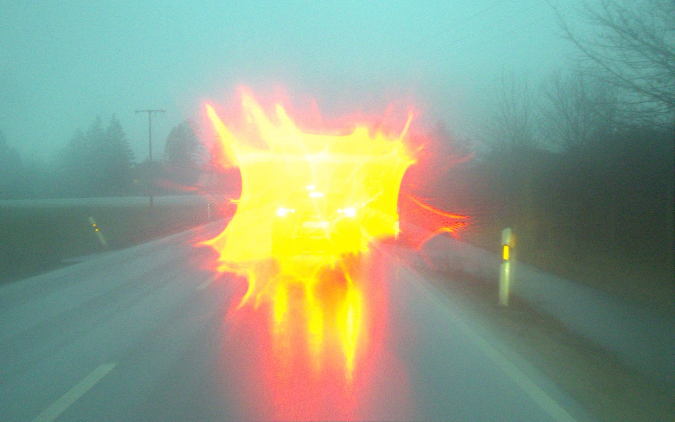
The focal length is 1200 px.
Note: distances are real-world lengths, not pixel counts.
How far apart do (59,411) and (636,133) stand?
23088 millimetres

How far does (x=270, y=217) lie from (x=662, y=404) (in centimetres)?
1350

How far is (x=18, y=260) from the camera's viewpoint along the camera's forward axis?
28348 millimetres

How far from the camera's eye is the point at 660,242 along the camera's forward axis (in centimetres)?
2835

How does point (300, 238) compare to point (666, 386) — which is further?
point (300, 238)

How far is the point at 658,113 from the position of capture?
3172 centimetres

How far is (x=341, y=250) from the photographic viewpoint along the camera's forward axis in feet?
74.0

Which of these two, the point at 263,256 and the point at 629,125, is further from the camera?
the point at 629,125

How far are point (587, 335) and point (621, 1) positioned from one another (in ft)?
64.9

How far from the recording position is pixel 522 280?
16337mm

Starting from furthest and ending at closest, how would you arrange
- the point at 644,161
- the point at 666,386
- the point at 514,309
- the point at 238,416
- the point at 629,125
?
the point at 629,125 → the point at 644,161 → the point at 514,309 → the point at 666,386 → the point at 238,416

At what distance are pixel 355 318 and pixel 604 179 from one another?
60.0 ft

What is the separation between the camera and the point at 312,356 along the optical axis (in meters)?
22.4

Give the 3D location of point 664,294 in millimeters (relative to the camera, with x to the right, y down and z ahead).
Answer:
(5583, 1481, 20411)

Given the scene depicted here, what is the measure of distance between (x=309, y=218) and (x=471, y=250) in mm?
6417

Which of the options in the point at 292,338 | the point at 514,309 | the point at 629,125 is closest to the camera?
the point at 514,309

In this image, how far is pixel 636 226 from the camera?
29.2 m

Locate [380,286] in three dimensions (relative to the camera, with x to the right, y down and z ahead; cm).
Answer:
(84, 148, 2241)

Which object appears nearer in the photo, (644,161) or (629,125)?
(644,161)

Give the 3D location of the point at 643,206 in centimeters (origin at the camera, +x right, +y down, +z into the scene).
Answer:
(765, 0, 2989)

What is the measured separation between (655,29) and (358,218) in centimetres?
1251

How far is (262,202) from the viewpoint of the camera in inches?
884

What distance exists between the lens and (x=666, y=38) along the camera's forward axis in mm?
33706
